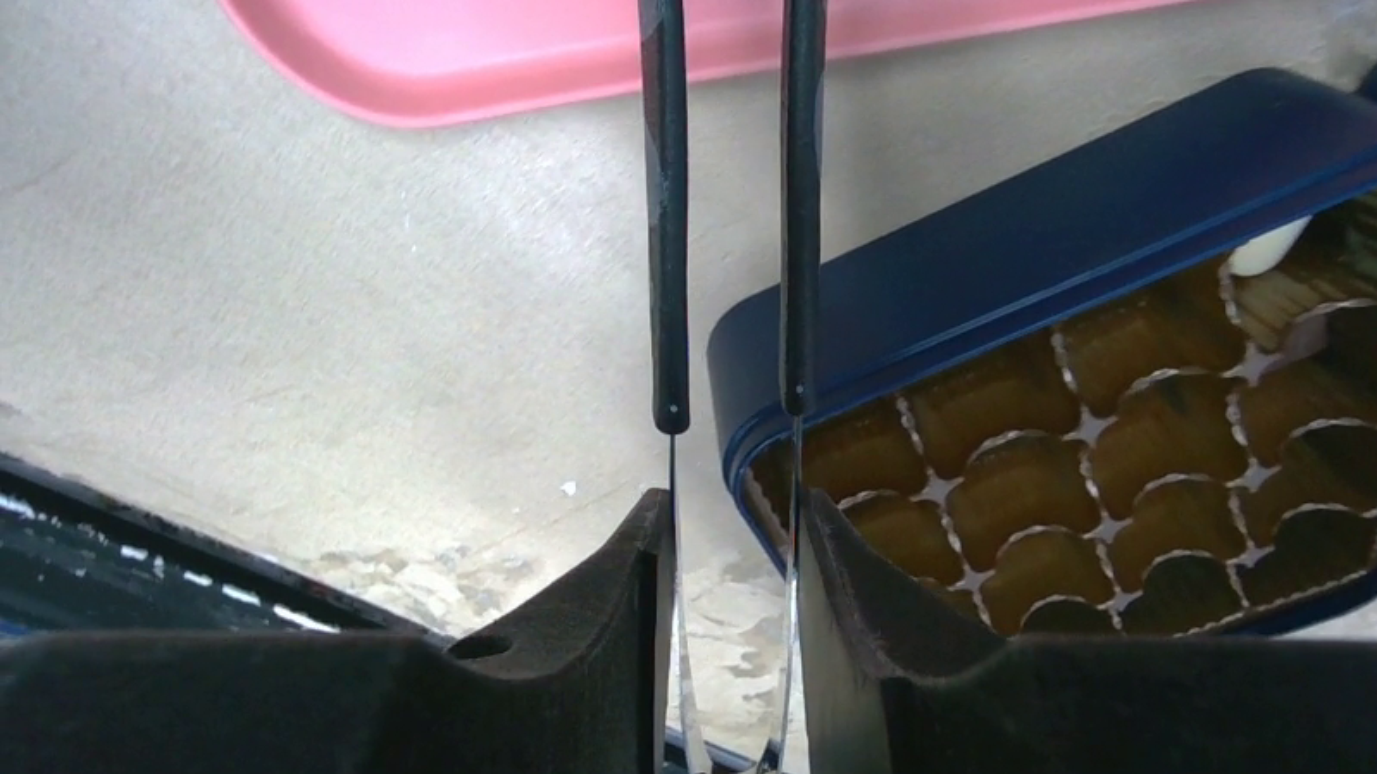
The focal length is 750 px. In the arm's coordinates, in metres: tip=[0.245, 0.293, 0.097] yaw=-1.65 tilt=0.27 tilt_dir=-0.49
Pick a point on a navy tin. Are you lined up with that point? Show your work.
Navy tin: at (960, 300)
Going straight down, the gripper lands at: (705, 298)
Offset right in the image ≈ 0.059 m
Offset up in the image ≈ 0.019 m
Image right, in the arm's axes = (cos(yaw), sin(yaw)) = (cos(-1.65), sin(-1.65)) = (-0.079, -0.997)
Image up, in the arm's axes = (-sin(yaw), cos(yaw)) = (0.997, -0.079)
Move = offset right × image right + offset up × image up = 0.059 × (-0.079, -0.997) + 0.019 × (0.997, -0.079) = (0.014, -0.060) m
Target = tip + move = (0.245, 0.293) + (0.014, -0.060) = (0.259, 0.233) m
Length of the move = √(0.014² + (-0.060)²) = 0.062 m
Lined up (within 0.02 m)? 0.062 ≥ 0.02, so no
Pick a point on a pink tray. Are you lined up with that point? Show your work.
Pink tray: at (409, 61)
Going straight down, the gripper lands at: (705, 298)
Offset right in the image ≈ -0.066 m
Offset up in the image ≈ 0.068 m
Image right, in the arm's axes = (cos(yaw), sin(yaw)) = (cos(-1.65), sin(-1.65)) = (-0.079, -0.997)
Image up, in the arm's axes = (-sin(yaw), cos(yaw)) = (0.997, -0.079)
Move = offset right × image right + offset up × image up = -0.066 × (-0.079, -0.997) + 0.068 × (0.997, -0.079) = (0.073, 0.060) m
Target = tip + move = (0.245, 0.293) + (0.073, 0.060) = (0.318, 0.353) m
Length of the move = √(0.073² + 0.060²) = 0.094 m
Lined up (within 0.02 m)? 0.094 ≥ 0.02, so no
